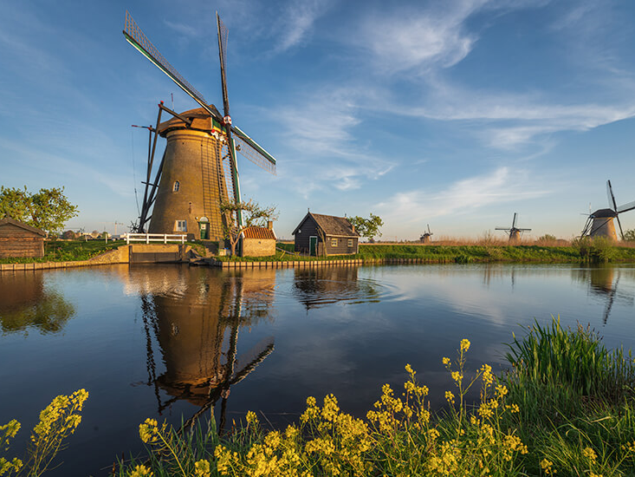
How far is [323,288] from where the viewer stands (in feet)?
54.9

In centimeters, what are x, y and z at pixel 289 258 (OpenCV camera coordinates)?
(-278, 208, 2976)

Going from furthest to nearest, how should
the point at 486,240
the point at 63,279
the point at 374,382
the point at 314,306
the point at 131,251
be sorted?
the point at 486,240
the point at 131,251
the point at 63,279
the point at 314,306
the point at 374,382

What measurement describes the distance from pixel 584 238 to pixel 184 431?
6265 centimetres

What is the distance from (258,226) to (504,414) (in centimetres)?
2691

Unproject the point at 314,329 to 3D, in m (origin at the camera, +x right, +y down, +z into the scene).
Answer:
(-0.11, 2.83, 9.27)

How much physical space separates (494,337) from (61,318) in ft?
44.2

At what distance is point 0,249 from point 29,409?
82.2 ft

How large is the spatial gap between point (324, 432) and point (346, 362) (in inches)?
149

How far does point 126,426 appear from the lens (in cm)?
435

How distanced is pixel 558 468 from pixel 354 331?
628 cm

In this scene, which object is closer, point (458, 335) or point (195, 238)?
point (458, 335)

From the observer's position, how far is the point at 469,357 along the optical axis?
7325 millimetres

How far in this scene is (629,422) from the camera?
3349mm

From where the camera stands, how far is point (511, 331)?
938 cm

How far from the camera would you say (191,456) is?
3.11 m

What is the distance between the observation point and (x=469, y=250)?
46.9 meters

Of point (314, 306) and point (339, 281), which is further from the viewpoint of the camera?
point (339, 281)

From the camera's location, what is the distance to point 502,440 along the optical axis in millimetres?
3417

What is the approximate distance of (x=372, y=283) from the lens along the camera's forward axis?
19363 mm

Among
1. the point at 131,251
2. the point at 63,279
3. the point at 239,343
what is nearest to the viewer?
the point at 239,343

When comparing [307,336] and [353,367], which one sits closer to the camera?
[353,367]

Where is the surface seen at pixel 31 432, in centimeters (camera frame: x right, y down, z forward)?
(-400, 272, 411)
